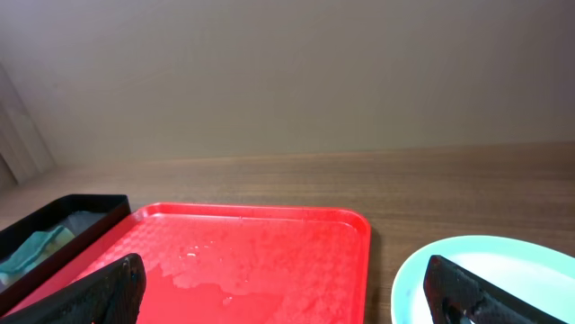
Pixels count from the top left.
depth from camera for pixel <204, 130>
Answer in a sentence.
Its depth is about 70.9 centimetres.
What is the depth value of pixel <305, 178>? Answer in a sentence.
It's 55.1 centimetres away.
Estimate how far from the lens pixel <229, 33> is. Tell me briefly.
Around 58.7 centimetres.
Which is nearer to the camera, would you say: pixel <64, 36> or pixel <268, 72>? Answer in a sentence.
I'd say pixel <268, 72>.
Pixel <182, 238> or pixel <317, 114>: which one is farther away from the camera? Answer in a sentence.
Pixel <317, 114> is more distant.
Could you work out the distance between pixel <182, 238> and pixel <268, 72>? Tell me briefly.
Around 36.1 centimetres, point to point.
